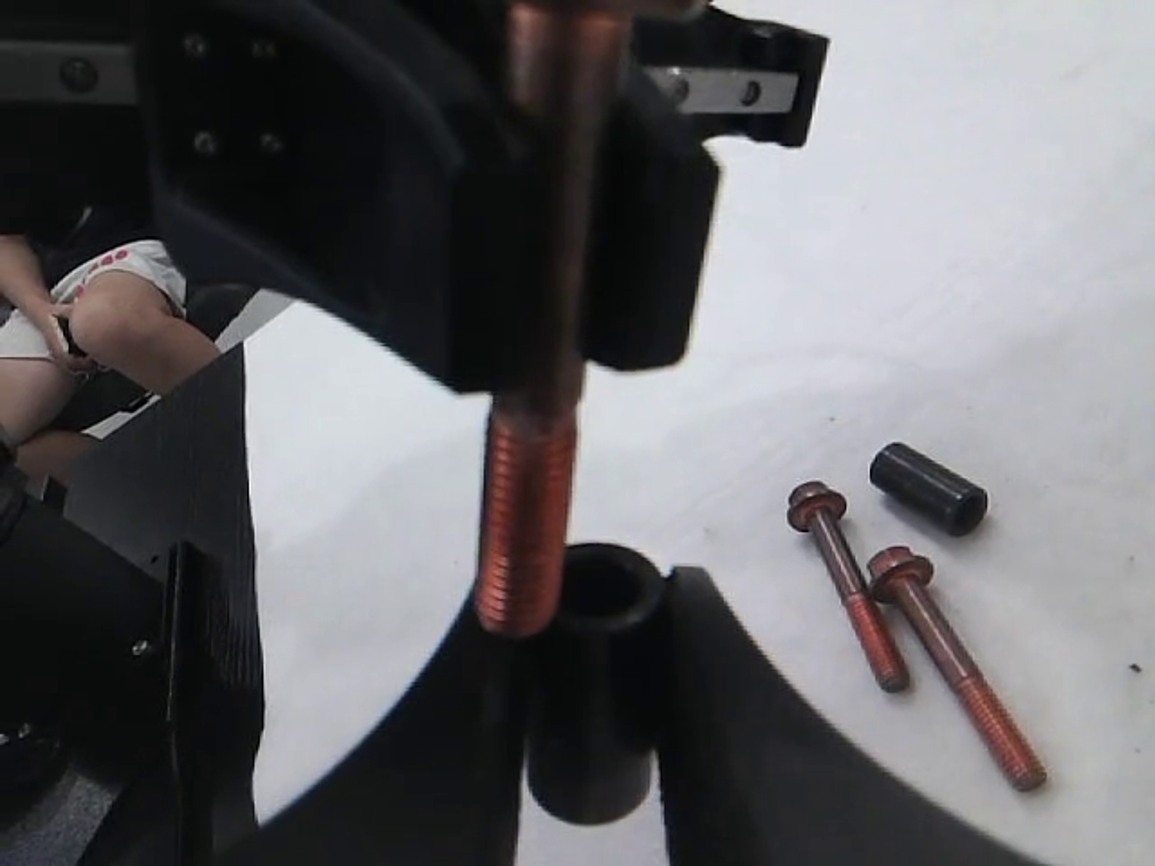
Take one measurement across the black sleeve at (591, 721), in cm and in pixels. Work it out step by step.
True size ≈ 3.7 cm
Edges: (584, 825), (604, 543)
Size in the image = sqrt((604 - 584)^2 + (825 - 543)^2) = 283 px
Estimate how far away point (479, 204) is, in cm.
6.1
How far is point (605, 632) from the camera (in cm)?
10.1
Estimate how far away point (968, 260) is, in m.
0.361
